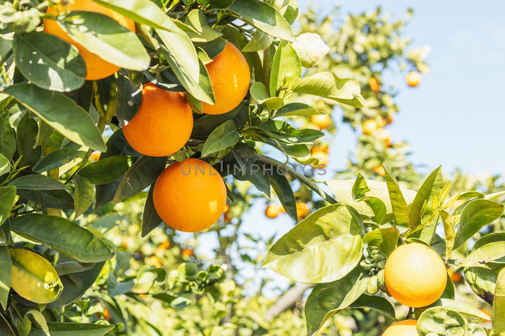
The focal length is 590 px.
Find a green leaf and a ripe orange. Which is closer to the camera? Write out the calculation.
Green leaf: at (62, 236), depth ≈ 55.9 cm
Ripe orange: at (190, 195), depth ≈ 62.0 cm
Compare the depths: 55.9 < 62.0
Closer: green leaf
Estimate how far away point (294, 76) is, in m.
0.629
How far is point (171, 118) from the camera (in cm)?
57.3
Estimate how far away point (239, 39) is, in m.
0.647
